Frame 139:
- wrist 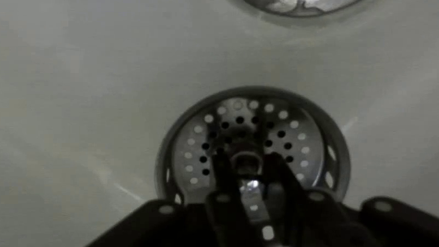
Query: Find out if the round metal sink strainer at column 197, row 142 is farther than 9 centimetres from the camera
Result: Yep
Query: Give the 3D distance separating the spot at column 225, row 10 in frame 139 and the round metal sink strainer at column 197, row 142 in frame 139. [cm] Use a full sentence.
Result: A string stretched from the spot at column 225, row 10 in frame 139 to the round metal sink strainer at column 197, row 142 in frame 139 would measure 7.7 centimetres.
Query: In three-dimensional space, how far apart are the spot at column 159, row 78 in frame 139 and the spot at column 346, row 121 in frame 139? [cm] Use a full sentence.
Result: The 3D distance between the spot at column 159, row 78 in frame 139 and the spot at column 346, row 121 in frame 139 comes to 11.4 centimetres.
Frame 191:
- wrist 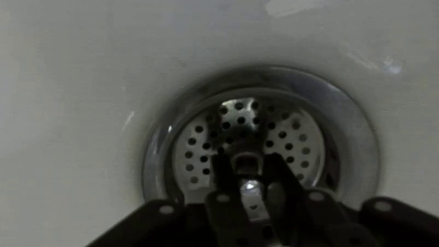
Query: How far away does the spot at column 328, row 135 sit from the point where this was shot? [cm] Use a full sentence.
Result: The estimated depth of the spot at column 328, row 135 from the camera is 19.0 centimetres.
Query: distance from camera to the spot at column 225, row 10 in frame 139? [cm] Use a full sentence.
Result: The camera is separated from the spot at column 225, row 10 in frame 139 by 21.6 centimetres.
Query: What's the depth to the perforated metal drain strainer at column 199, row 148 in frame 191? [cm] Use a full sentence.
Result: Along the camera's viewing axis, the perforated metal drain strainer at column 199, row 148 in frame 191 is 18.8 centimetres out.
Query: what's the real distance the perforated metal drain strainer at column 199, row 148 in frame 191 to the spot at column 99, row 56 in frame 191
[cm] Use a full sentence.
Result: The vector from the perforated metal drain strainer at column 199, row 148 in frame 191 to the spot at column 99, row 56 in frame 191 has a length of 6.2 centimetres.
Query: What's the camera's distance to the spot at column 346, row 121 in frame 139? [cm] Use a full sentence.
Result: The range from the camera to the spot at column 346, row 121 in frame 139 is 24.8 centimetres.
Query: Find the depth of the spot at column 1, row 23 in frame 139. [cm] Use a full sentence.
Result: In camera coordinates, the spot at column 1, row 23 in frame 139 has a depth of 21.0 centimetres.
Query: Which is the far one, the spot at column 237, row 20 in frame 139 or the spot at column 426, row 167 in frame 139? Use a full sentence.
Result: Comparing the spot at column 426, row 167 in frame 139 and the spot at column 237, row 20 in frame 139, the more distant object is the spot at column 426, row 167 in frame 139.
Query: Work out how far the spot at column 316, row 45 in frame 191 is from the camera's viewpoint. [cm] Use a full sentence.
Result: The distance from the camera to the spot at column 316, row 45 in frame 191 is 17.3 centimetres.
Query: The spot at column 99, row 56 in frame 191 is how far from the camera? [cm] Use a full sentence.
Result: Looking through the camera, the spot at column 99, row 56 in frame 191 is about 16.6 centimetres away.
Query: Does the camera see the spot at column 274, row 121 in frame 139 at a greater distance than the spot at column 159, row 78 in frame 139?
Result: Nope
